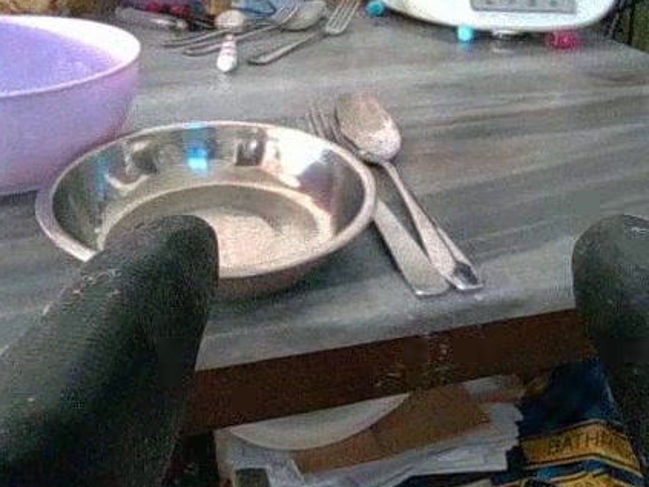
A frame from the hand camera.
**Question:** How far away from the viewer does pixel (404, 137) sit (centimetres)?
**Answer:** 41.0 cm.

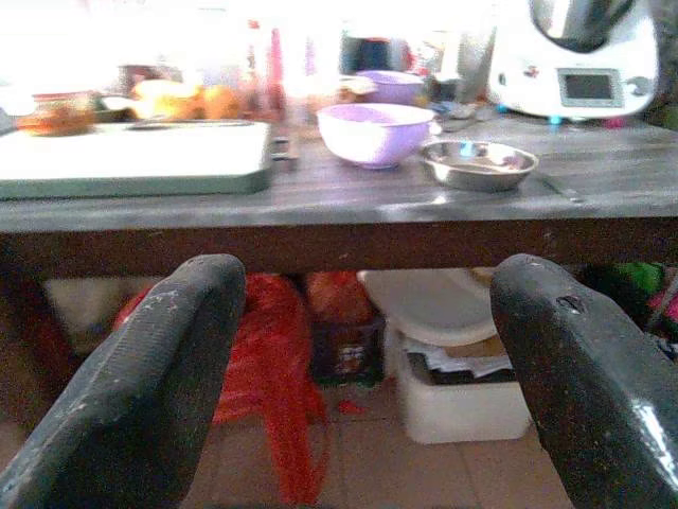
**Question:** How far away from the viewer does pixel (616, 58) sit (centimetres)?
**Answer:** 83.2 cm.

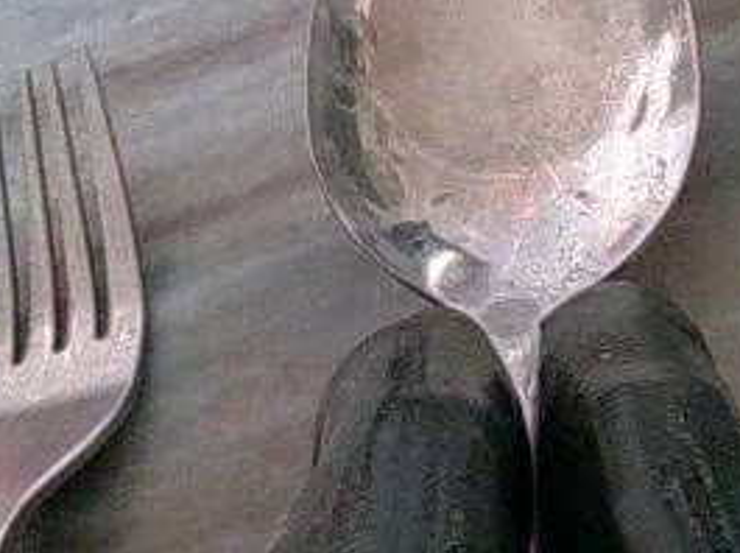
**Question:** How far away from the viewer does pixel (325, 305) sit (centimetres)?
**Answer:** 12.3 cm.

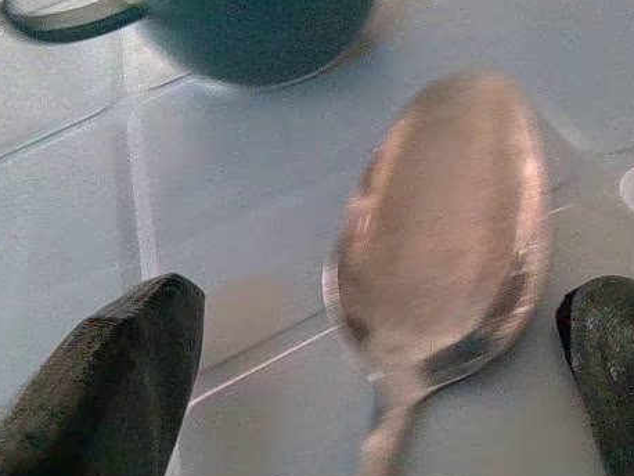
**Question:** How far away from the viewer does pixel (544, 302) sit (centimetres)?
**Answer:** 10.4 cm.

